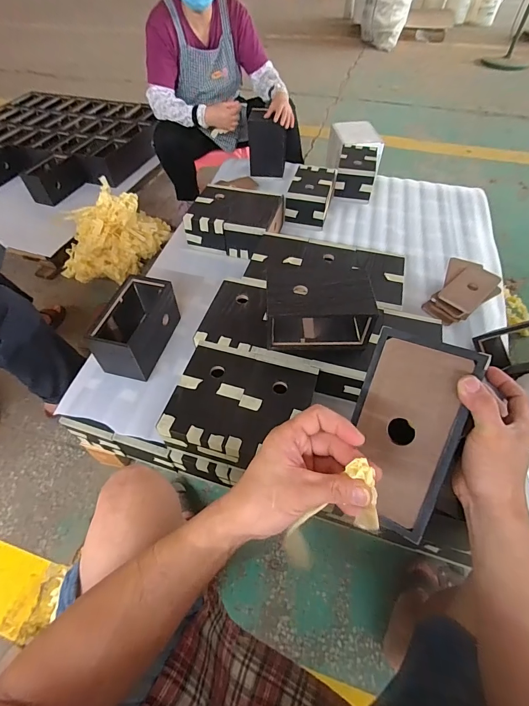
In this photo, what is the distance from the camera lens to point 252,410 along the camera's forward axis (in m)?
0.67

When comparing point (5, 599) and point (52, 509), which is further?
point (52, 509)

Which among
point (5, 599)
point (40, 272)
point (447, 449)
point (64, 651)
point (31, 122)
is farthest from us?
point (31, 122)

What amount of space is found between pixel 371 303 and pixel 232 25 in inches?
57.80

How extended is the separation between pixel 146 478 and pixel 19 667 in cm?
18.8

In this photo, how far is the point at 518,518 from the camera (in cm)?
32.7

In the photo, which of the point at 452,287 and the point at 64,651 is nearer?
the point at 64,651

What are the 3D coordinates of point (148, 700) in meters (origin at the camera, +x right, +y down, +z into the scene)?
(-0.117, 0.351, 0.347)

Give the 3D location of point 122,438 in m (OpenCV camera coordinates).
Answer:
(-0.313, 0.189, 0.756)

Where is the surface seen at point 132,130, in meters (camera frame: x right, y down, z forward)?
(-0.755, -1.268, 1.962)

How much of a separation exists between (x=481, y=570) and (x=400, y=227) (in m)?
1.20

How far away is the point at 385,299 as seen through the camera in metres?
0.89

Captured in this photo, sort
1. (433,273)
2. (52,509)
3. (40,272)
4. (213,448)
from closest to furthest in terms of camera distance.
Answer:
1. (213,448)
2. (52,509)
3. (433,273)
4. (40,272)

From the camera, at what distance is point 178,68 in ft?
4.59

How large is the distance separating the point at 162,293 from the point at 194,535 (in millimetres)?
647

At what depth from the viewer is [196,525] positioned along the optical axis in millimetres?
318

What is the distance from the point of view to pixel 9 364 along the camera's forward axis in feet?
2.62

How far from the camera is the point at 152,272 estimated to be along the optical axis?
3.711 feet

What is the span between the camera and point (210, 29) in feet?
4.51

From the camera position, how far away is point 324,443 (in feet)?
1.09

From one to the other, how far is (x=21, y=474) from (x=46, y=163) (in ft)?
4.69

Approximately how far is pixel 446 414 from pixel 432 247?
1025 mm

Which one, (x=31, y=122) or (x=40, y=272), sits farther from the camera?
(x=31, y=122)
